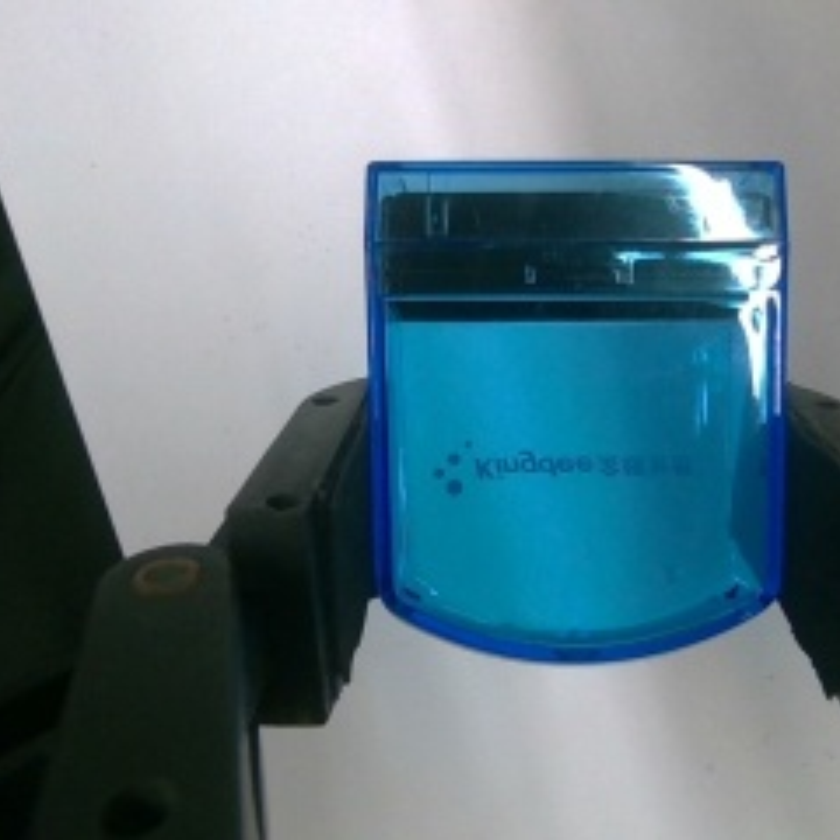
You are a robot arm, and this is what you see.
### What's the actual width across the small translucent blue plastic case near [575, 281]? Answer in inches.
Approximately 1.9 inches.

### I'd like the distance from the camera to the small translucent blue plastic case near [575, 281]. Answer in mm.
Somewhere near 87 millimetres.

